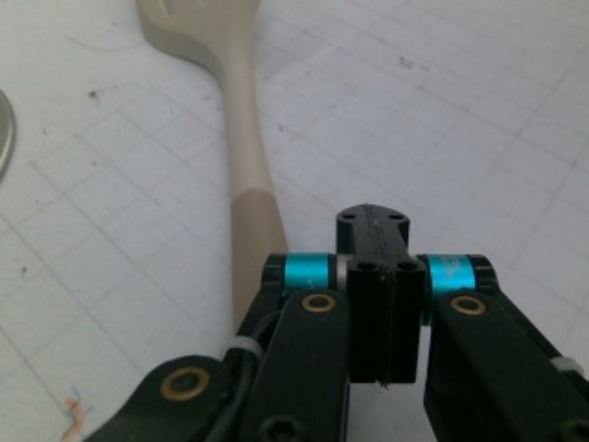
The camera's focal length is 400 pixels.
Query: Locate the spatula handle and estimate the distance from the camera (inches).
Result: (247, 185), 5.8 inches
